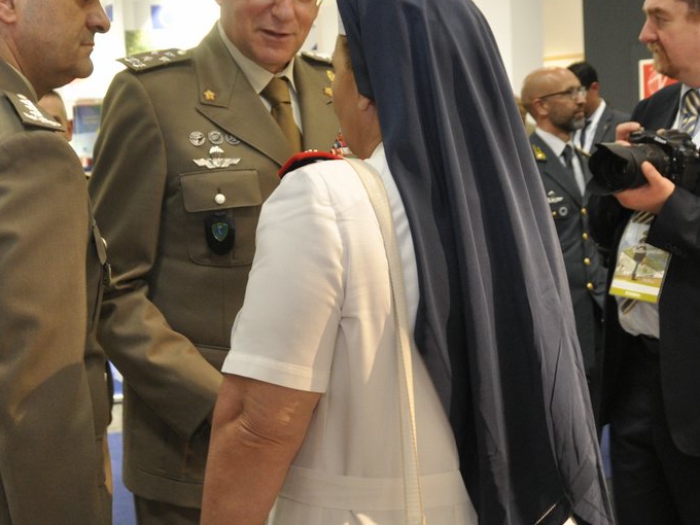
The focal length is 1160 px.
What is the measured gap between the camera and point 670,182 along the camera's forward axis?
95.2 inches

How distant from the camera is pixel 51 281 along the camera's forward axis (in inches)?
55.0

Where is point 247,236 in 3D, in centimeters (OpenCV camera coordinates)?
(-18, -5, 208)

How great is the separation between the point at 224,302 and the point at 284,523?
0.73 m

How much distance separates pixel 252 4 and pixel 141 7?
235 inches

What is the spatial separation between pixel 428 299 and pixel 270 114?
3.21 feet

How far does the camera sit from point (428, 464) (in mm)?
1333

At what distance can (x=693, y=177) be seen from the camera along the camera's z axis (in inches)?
99.5

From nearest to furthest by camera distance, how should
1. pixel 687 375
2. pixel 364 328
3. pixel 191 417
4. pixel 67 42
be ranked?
pixel 364 328, pixel 67 42, pixel 191 417, pixel 687 375

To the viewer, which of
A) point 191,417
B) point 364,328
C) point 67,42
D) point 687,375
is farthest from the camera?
point 687,375

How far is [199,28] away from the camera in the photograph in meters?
8.00

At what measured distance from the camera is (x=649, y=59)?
21.3 feet

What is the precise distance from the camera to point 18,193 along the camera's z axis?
1.38 m

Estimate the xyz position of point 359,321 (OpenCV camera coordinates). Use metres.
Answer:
(0.01, 0.06, 1.30)

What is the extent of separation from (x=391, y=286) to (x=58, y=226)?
0.43 metres

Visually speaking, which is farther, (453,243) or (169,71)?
(169,71)

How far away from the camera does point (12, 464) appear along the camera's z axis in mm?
1412

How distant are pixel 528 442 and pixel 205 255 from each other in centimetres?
88

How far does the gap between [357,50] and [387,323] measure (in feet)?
1.03

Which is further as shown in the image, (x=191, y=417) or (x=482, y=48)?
(x=191, y=417)

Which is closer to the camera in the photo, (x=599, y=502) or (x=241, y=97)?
(x=599, y=502)

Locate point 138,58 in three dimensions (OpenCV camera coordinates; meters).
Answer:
(-0.39, -0.37, 2.09)

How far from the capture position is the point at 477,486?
1319 mm
